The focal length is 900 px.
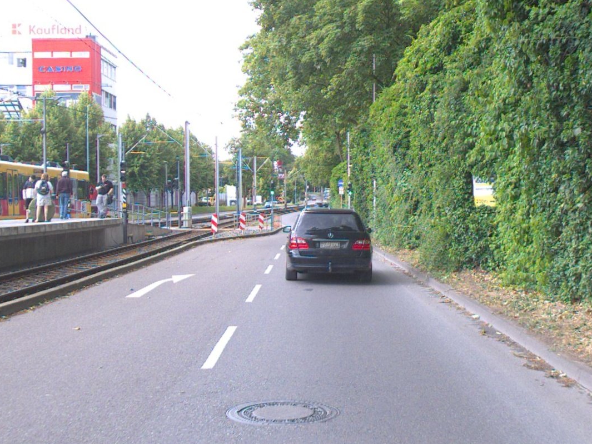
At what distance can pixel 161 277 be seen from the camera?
19436 millimetres

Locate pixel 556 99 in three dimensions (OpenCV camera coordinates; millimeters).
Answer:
(3129, -1398, 10601)

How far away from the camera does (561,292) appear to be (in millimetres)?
11809

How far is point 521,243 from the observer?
13681 millimetres

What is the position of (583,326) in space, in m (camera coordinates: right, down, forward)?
(3.20, 1.11, 9.87)

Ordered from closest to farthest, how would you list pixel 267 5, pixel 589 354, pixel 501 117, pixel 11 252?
pixel 589 354
pixel 501 117
pixel 11 252
pixel 267 5

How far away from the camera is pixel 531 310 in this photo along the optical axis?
459 inches

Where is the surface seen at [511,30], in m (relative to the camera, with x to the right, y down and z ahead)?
(2.81, -2.38, 11.53)

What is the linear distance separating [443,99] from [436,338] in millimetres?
7462

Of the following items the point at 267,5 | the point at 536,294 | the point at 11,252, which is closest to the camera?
the point at 536,294

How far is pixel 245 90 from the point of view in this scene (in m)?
49.9

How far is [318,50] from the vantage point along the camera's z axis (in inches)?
1293

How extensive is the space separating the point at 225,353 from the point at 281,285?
8063 mm

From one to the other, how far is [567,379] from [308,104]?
37573 mm

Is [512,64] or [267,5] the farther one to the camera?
[267,5]

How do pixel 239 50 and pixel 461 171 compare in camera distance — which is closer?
pixel 461 171

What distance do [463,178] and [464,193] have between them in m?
0.29

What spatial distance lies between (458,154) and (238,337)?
23.3ft

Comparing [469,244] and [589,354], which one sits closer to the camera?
[589,354]

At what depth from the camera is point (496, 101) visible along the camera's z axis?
46.7ft

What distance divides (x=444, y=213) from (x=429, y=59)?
300cm

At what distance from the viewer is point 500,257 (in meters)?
16.3

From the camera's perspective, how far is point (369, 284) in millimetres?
18072
